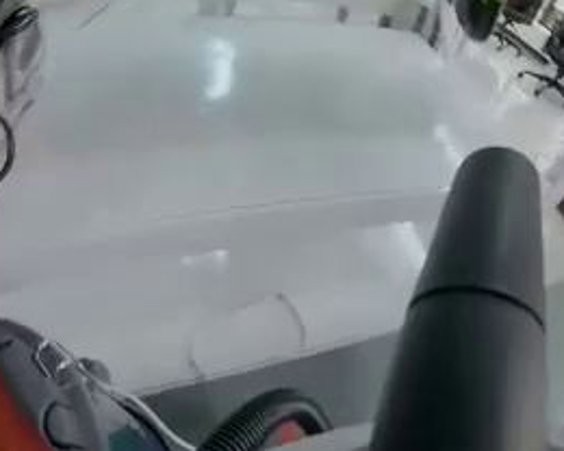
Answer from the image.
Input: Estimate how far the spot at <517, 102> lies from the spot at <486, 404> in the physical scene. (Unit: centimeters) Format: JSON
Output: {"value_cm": 296.0}
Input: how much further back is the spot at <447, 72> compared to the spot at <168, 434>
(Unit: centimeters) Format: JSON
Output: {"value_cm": 15.4}
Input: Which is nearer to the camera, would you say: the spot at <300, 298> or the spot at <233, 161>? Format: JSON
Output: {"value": "spot at <233, 161>"}
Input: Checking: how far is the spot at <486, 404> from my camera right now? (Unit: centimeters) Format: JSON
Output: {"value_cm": 5.9}
